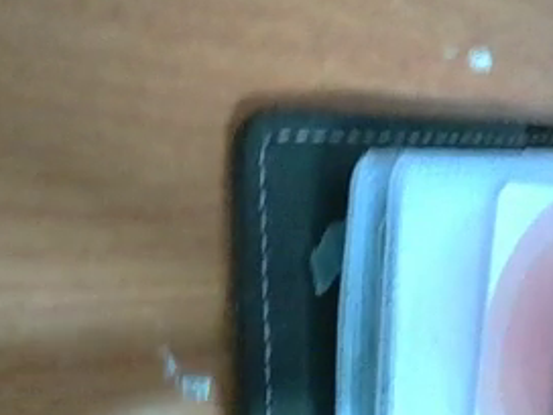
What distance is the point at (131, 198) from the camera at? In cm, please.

Approximately 9.8 centimeters.

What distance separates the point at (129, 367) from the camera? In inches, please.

The depth is 3.9 inches.

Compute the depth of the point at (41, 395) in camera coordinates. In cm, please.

Depth: 9.4 centimeters.

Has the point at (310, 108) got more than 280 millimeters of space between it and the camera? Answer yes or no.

no

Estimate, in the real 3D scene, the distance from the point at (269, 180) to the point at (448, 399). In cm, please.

~4.3 centimeters

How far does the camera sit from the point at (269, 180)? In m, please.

I'd say 0.107 meters.

